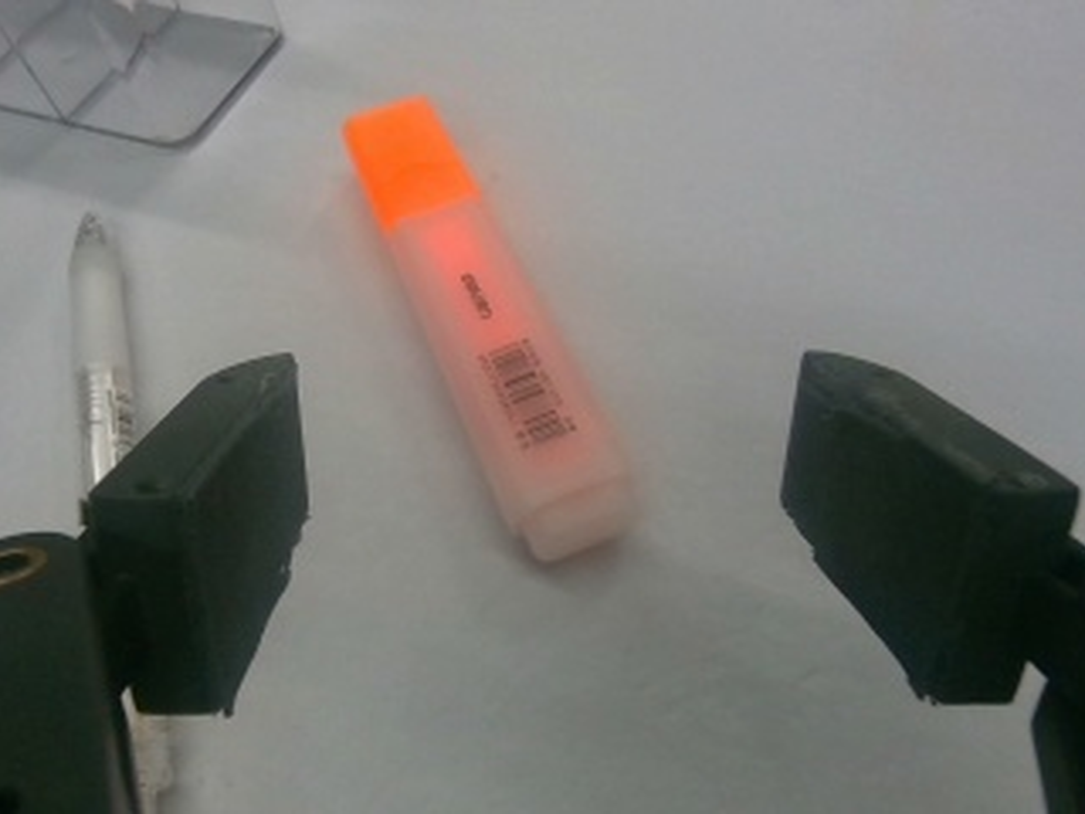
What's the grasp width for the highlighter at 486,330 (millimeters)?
~24 millimeters
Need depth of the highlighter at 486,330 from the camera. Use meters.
~0.147 meters
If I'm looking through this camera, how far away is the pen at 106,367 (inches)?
~6.4 inches
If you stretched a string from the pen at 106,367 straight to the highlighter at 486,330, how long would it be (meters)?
~0.085 meters
